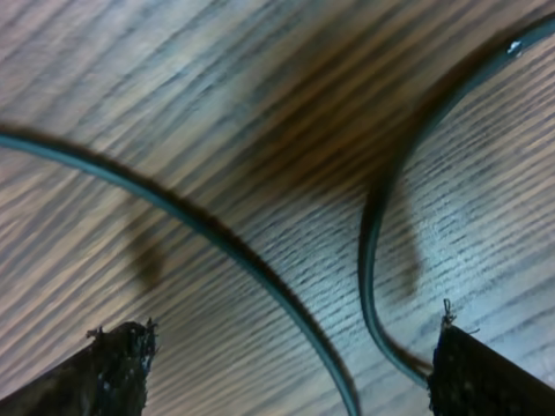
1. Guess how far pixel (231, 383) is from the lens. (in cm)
I'd estimate 12.7 centimetres.
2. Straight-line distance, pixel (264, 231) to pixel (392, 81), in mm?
50 millimetres
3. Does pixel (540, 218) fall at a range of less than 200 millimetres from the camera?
yes
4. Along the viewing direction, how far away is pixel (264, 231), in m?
Somewhere near 0.103 metres.
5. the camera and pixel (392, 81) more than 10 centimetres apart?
no
